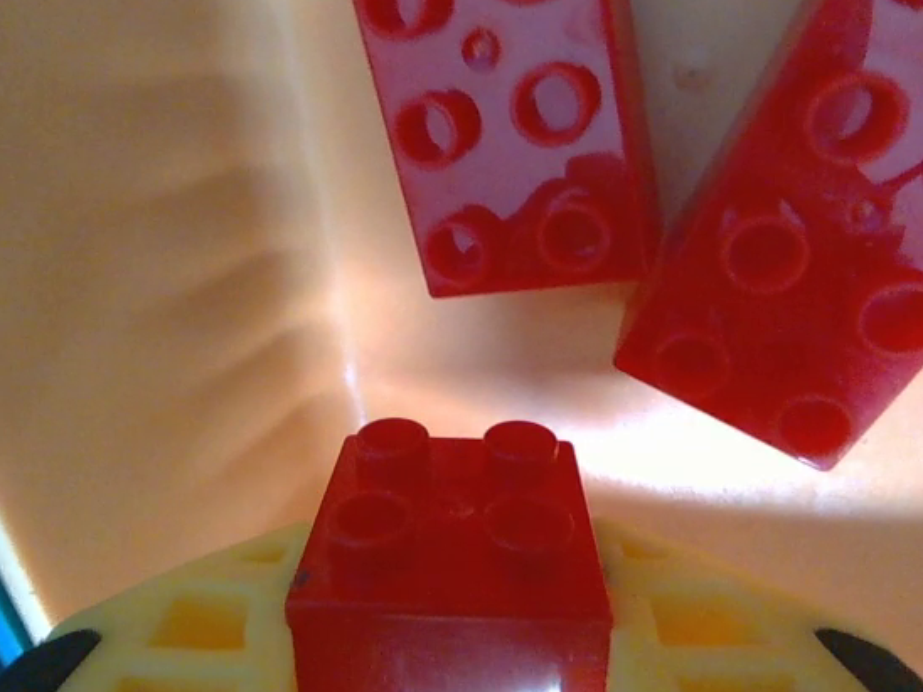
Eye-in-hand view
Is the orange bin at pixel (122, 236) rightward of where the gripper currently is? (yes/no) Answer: No
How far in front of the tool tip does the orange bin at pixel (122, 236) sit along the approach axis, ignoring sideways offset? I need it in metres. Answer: 0.019 m
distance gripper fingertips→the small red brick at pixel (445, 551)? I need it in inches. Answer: 1.0 in
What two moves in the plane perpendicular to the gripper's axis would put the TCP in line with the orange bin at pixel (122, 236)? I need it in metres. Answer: Left by 0.047 m; up by 0.041 m
